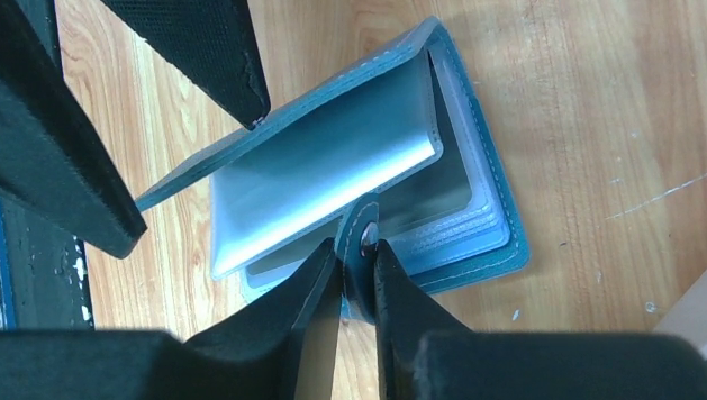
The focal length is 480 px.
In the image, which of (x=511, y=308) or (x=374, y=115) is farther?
(x=511, y=308)

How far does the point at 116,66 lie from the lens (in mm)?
236

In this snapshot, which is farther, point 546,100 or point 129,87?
point 129,87

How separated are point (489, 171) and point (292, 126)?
0.215ft

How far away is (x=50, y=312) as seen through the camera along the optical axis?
26.8cm

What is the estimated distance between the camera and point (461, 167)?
15.4 centimetres

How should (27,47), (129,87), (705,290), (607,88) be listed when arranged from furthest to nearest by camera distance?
(129,87) > (607,88) > (705,290) > (27,47)

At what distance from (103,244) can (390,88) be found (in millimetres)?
84

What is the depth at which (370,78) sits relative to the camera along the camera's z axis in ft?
0.437

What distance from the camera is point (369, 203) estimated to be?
145 mm

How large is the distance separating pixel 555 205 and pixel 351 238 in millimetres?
69

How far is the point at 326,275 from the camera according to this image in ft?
0.369

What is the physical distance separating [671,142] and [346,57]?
4.44 inches

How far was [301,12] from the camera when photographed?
190 millimetres

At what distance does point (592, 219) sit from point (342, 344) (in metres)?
0.103

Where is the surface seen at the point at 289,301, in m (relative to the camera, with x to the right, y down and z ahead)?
(-0.012, 0.020, 0.095)

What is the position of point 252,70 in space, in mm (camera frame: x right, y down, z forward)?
(-28, -36, 133)

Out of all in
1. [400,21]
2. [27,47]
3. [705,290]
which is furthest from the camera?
[400,21]

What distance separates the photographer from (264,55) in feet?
0.652

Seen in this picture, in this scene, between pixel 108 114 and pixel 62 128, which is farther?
pixel 108 114

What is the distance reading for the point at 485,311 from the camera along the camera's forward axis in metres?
0.166

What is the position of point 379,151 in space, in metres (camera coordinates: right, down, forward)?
(0.007, -0.013, 0.130)
